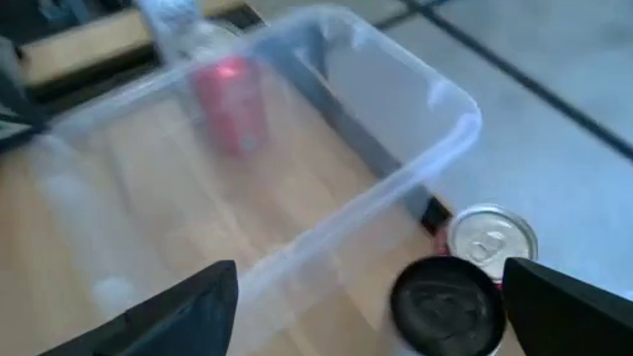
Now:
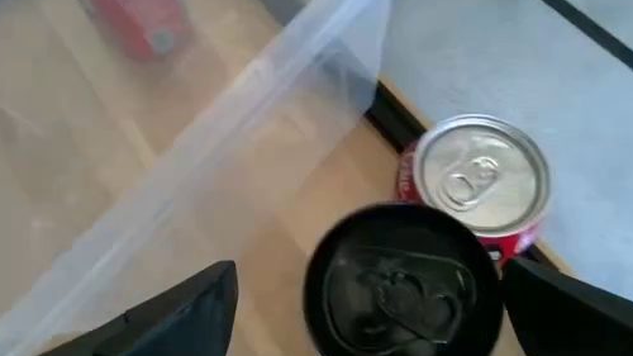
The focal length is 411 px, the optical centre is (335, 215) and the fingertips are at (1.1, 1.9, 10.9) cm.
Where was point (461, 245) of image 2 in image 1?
[481, 282]
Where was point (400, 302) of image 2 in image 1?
[441, 315]
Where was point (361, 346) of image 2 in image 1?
[417, 339]
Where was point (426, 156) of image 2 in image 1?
[456, 229]
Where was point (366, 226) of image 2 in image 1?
[422, 271]
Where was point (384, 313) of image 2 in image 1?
[431, 321]
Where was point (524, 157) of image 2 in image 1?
[521, 233]
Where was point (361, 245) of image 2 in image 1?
[419, 282]
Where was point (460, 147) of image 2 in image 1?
[478, 225]
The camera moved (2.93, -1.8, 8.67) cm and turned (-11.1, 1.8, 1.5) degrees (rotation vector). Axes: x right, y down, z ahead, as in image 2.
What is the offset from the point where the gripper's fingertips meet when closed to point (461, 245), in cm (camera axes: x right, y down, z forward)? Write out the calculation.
Match in image 1: (481, 282)
Lens distortion: small
Without the rotation = (481, 282) rotated by (11.1, -1.8, -1.5) degrees = (466, 198)
Shift in y = 198 − 245 = -47 px
Pixels from centre = 198 − 215 = -17 px
Depth = (focal length × move down − pixels from centre × move ahead) ÷ shift = (411 × (-1.8) − (-17) × 8.67) ÷ (-47) = (-739.8 − (-147.39)) ÷ (-47) = -592.41 ÷ (-47) = 12.6 cm
Right of the camera = (x − centre x) × depth ÷ focal length = (461 − 335) × 12.6 ÷ 411 = 3.9 cm
Down from the camera = (y − centre y) × depth ÷ focal length = (245 − 215) × 12.6 ÷ 411 = 0.9 cm
From the fingertips = (right, down, depth) − fingertips = (3.9, 0.9, 12.6) − (1.1, 1.9, 10.9) = (2.8, -1.0, 1.7) cm
Is that point where the fingertips would close? no
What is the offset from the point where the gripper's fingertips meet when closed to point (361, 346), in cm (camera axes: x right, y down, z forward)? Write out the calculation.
Match in image 1: (417, 339)
Lens distortion: small
Without the rotation = (417, 339) rotated by (11.1, -1.8, -1.5) degrees = (403, 254)
Shift in y = 254 − 346 = -92 px
Pixels from centre = 254 − 215 = 39 px
Depth = (focal length × move down − pixels from centre × move ahead) ÷ shift = (411 × (-1.8) − 39 × 8.67) ÷ (-92) = (-739.8 − 338.13) ÷ (-92) = -1077.93 ÷ (-92) = 11.7 cm
Right of the camera = (x − centre x) × depth ÷ focal length = (361 − 335) × 11.7 ÷ 411 = 0.7 cm
Down from the camera = (y − centre y) × depth ÷ focal length = (346 − 215) × 11.7 ÷ 411 = 3.7 cm
From the fingertips = (right, down, depth) − fingertips = (0.7, 3.7, 11.7) − (1.1, 1.9, 10.9) = (-0.4, 1.8, 0.8) cm
Is that point where the fingertips would close? no
